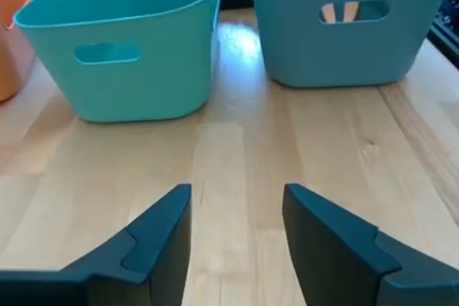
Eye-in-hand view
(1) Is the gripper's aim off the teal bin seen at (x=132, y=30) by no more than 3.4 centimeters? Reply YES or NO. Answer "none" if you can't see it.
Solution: NO
